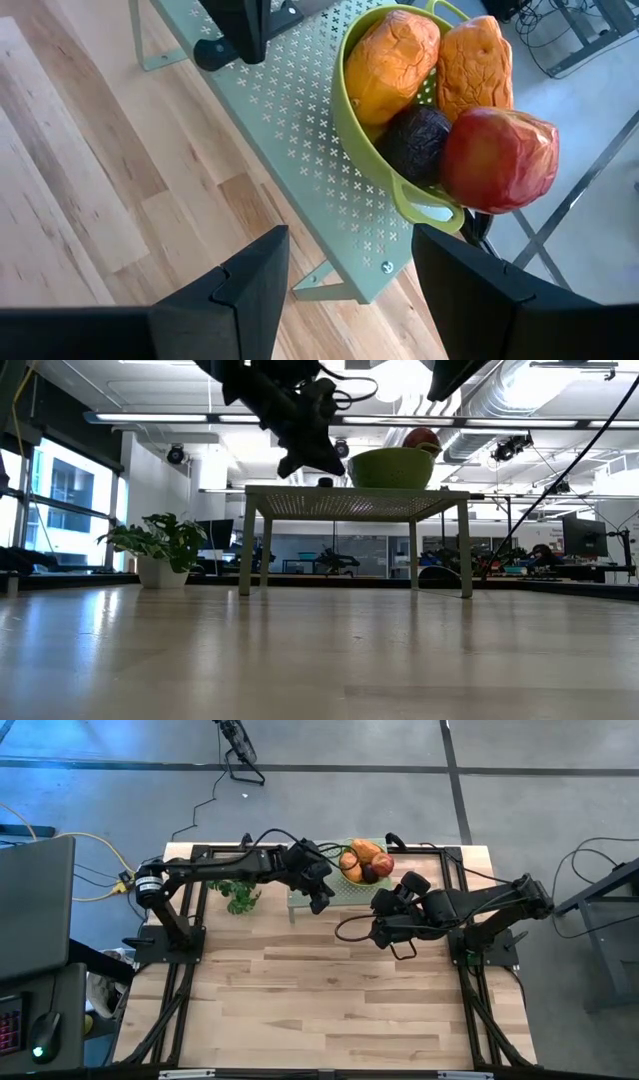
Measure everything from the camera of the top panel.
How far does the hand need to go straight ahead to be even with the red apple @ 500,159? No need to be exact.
6 cm
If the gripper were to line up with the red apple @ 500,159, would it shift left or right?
Right
